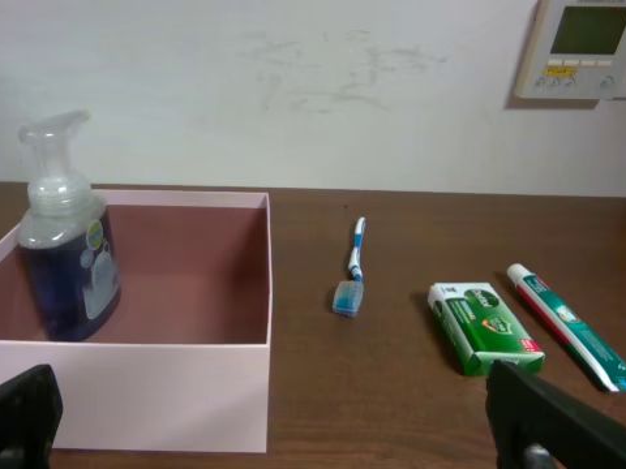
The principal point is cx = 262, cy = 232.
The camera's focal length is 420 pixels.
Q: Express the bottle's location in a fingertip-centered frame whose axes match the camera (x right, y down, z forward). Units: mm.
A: [-139, -33, 203]
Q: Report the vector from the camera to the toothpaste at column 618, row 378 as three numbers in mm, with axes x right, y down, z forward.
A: [262, 107, 307]
